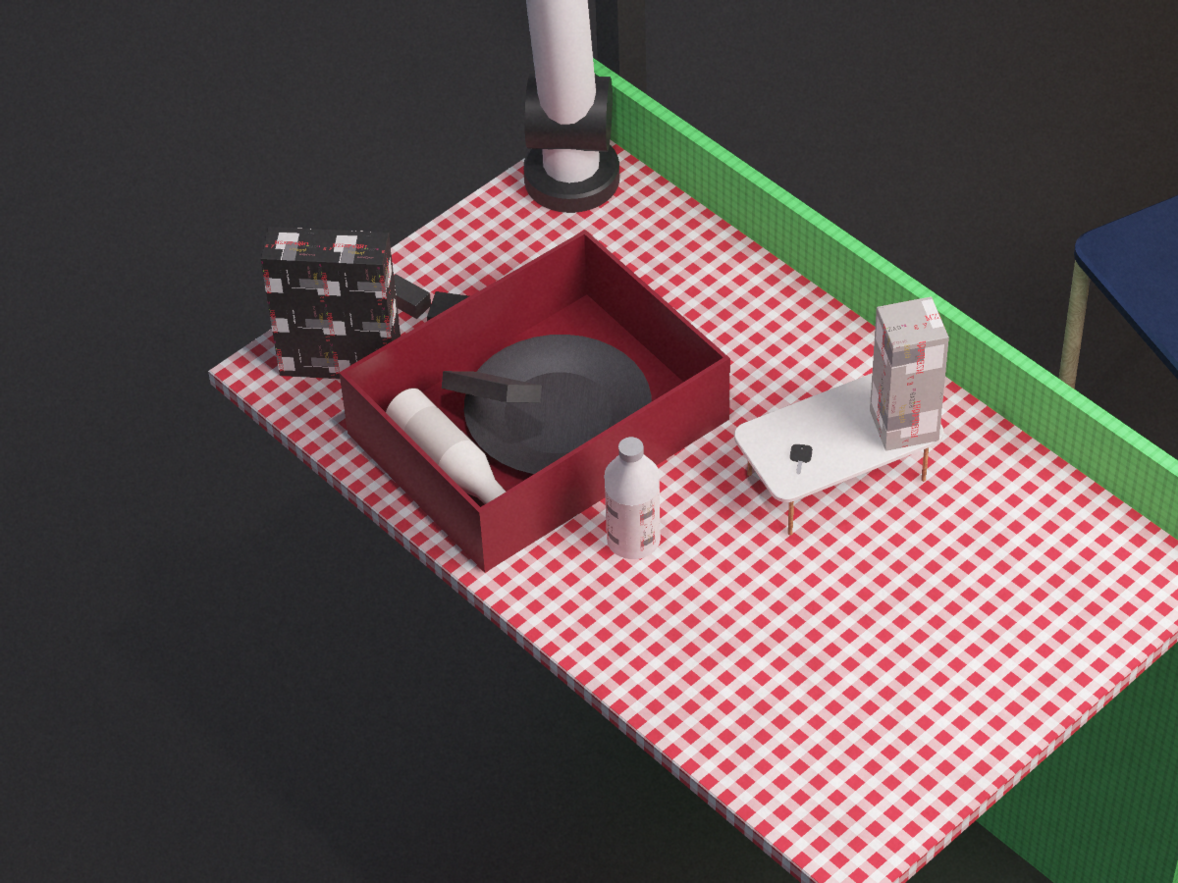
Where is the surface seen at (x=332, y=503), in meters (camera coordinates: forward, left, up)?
(4.953, 0.432, -0.105)

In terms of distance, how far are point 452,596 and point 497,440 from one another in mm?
1042

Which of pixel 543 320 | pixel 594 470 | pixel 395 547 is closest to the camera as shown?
pixel 594 470

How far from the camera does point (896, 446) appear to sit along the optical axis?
3684 mm

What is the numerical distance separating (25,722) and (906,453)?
5.538ft

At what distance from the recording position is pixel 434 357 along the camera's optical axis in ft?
12.657

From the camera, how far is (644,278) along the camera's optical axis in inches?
158.07

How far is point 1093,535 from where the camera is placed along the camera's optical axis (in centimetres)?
370.2

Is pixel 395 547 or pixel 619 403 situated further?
pixel 395 547

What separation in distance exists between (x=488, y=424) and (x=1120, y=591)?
2.749 ft

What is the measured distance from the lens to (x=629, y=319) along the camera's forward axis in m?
3.923

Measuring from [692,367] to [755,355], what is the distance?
0.116 m

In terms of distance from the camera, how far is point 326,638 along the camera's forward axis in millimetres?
4769

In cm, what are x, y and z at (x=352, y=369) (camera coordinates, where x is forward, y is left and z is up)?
(376.1, 30.2, 9.2)

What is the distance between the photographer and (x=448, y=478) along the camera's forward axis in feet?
11.930

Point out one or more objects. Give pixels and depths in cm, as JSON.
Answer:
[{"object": "box", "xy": [492, 387], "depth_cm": 374.6}, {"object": "bottle", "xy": [632, 502], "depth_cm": 361.2}]

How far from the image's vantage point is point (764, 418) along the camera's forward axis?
3727 mm

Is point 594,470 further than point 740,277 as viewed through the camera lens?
No
